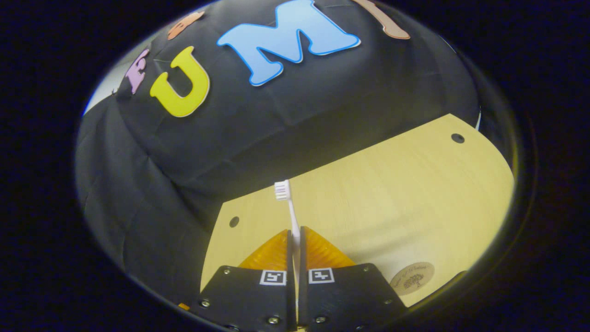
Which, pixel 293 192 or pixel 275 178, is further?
pixel 275 178

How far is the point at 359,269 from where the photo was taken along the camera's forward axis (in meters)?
0.062

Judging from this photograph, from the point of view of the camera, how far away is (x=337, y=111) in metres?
0.411

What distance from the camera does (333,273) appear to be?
6.3 cm

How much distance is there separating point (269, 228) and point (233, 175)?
0.354 m

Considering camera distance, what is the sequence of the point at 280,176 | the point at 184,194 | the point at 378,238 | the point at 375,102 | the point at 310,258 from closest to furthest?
the point at 310,258, the point at 378,238, the point at 375,102, the point at 280,176, the point at 184,194

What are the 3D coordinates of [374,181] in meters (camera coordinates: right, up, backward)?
(0.215, -0.035, -0.358)

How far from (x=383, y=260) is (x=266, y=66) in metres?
0.617

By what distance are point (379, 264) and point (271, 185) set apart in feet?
1.804

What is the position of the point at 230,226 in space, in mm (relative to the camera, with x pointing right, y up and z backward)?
(-259, -252, -504)

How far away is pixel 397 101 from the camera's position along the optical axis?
0.350 m

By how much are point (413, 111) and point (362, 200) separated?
410mm

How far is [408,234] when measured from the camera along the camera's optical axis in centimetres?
20.5

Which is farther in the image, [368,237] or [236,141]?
[236,141]

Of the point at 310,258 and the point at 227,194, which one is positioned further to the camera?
the point at 227,194

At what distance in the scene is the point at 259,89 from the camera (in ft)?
1.261

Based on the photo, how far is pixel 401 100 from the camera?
34.4 centimetres

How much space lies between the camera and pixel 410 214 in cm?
23.4

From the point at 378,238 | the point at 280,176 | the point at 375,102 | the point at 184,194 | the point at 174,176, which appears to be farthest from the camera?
the point at 184,194

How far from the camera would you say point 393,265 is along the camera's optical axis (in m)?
0.175

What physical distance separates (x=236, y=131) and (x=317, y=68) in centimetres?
36.2

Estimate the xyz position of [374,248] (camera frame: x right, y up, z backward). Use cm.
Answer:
(15.9, -18.0, -22.8)

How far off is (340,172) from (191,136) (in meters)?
0.614
